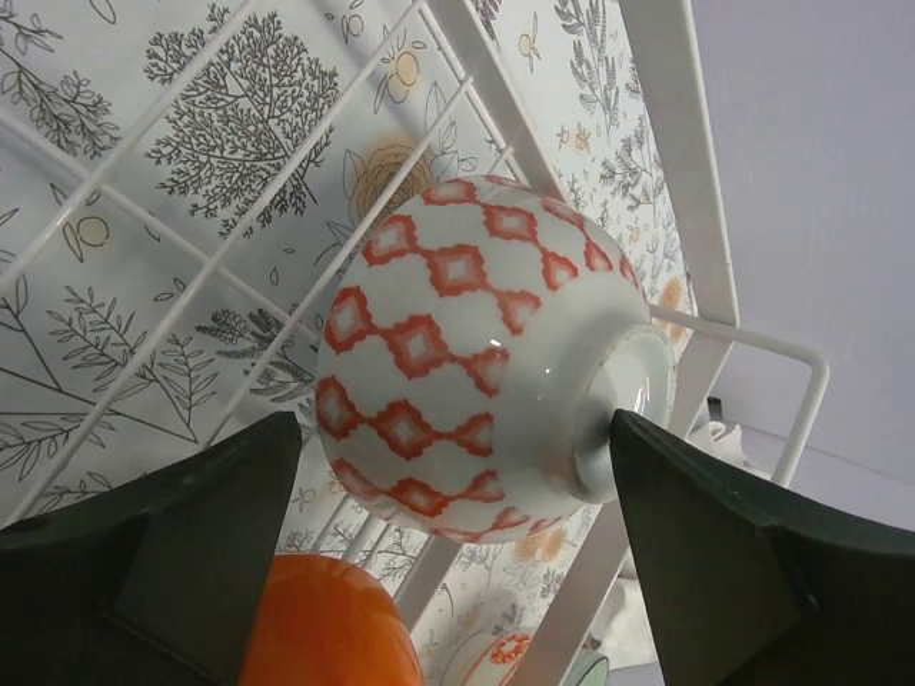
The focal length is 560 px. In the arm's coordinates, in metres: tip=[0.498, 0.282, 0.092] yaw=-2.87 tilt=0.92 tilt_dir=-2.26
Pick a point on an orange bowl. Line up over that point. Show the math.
Orange bowl: pixel (329, 628)
Where the gripper would land: (452, 421)
Error right in the image ≈ -0.041 m
Error up in the image ≈ -0.046 m
Image right, in the arm's axes = (cos(yaw), sin(yaw)) = (cos(-2.87), sin(-2.87)) = (-0.963, -0.268)
Image up, in the arm's axes = (-sin(yaw), cos(yaw)) = (0.268, -0.963)
Move = error right × image right + error up × image up = -0.041 × (-0.963, -0.268) + (-0.046) × (0.268, -0.963) = (0.027, 0.055) m
New position = tip + move = (0.498, 0.282) + (0.027, 0.055) = (0.525, 0.337) m
Distance to move = √(0.027² + 0.055²) = 0.061 m
Lined up before the move (within 0.02 m)? 0.061 ≥ 0.02, so no
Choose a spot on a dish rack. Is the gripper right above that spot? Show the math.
Dish rack: pixel (659, 25)
Where the gripper would land: (452, 421)
Error right in the image ≈ 0.026 m
Error up in the image ≈ 0.092 m
Image right, in the arm's axes = (cos(yaw), sin(yaw)) = (cos(-2.87), sin(-2.87)) = (-0.963, -0.268)
Image up, in the arm's axes = (-sin(yaw), cos(yaw)) = (0.268, -0.963)
Move = error right × image right + error up × image up = 0.026 × (-0.963, -0.268) + 0.092 × (0.268, -0.963) = (0.000, -0.096) m
New position = tip + move = (0.498, 0.282) + (0.000, -0.096) = (0.498, 0.186) m
Distance to move = √(0.000² + (-0.096)²) = 0.096 m
Lined up (within 0.02 m)? 0.096 ≥ 0.02, so no
